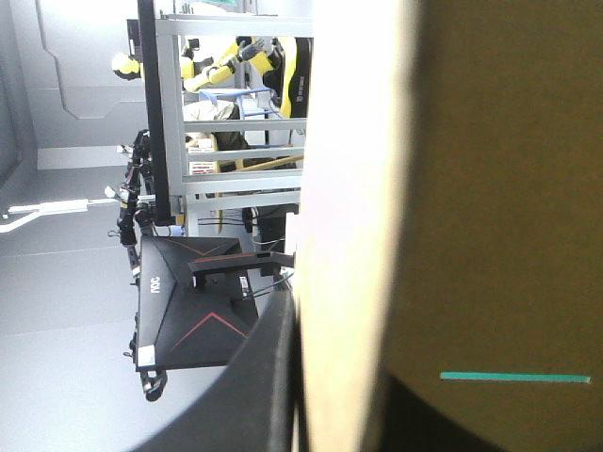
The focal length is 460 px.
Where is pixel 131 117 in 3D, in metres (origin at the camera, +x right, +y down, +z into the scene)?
(-1.750, -0.904, 4.943)

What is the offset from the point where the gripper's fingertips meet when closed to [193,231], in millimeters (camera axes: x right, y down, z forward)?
(-459, 94, 1935)

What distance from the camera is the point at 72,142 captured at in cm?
490.9

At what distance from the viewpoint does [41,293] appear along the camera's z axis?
129.06 inches

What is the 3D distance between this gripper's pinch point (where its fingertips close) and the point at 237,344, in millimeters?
1364

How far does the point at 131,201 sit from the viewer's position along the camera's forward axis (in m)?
2.020

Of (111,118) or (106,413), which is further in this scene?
(111,118)

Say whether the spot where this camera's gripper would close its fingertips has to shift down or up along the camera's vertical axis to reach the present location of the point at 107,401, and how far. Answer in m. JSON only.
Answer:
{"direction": "down", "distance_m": 1.093}

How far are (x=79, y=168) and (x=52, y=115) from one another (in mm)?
606

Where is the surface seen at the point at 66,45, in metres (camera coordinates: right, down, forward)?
(-2.196, -1.499, 4.481)

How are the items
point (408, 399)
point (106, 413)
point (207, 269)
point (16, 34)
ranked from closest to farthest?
1. point (408, 399)
2. point (207, 269)
3. point (106, 413)
4. point (16, 34)

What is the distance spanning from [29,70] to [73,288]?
2434 mm

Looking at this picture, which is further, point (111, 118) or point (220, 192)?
point (111, 118)

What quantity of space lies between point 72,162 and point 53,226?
1313mm

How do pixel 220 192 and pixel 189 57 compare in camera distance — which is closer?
pixel 220 192

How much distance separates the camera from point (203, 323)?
146.3cm

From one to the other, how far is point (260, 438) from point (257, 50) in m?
3.377

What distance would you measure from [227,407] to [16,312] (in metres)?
3.644

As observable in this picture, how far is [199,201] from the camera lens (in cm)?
202.4

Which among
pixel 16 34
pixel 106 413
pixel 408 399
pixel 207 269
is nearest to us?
pixel 408 399

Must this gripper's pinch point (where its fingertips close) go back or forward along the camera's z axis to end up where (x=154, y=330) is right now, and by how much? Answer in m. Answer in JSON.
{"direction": "forward", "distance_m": 1.303}

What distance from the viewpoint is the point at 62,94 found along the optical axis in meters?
4.677

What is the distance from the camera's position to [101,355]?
2.900 metres

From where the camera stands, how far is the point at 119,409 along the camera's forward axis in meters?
2.625

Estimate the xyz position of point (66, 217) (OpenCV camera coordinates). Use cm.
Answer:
(-195.5, 13.0, 398.0)

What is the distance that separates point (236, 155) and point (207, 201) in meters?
0.805

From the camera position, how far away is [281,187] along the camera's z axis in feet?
7.212
